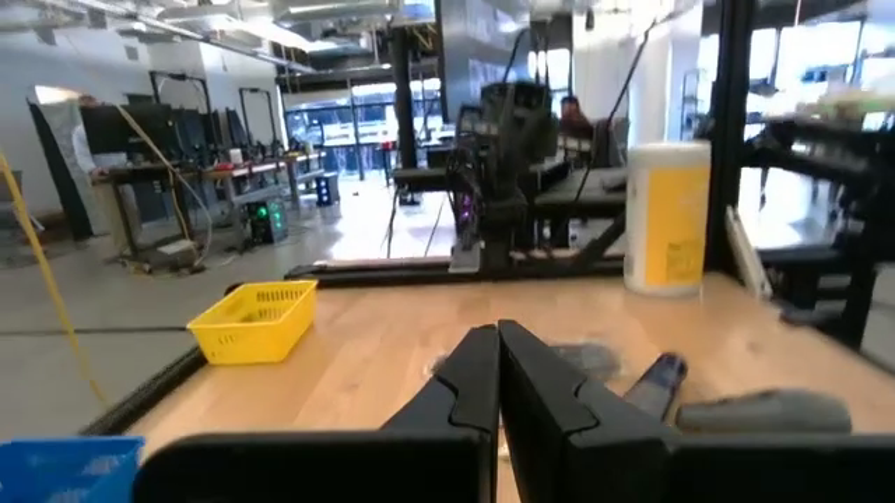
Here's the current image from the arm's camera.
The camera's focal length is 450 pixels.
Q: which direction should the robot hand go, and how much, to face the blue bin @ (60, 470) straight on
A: Left: 287 millimeters, then down: 195 millimeters
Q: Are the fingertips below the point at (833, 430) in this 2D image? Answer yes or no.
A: No
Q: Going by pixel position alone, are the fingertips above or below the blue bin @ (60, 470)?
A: Above
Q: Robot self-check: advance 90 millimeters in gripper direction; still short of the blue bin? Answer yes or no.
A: Yes
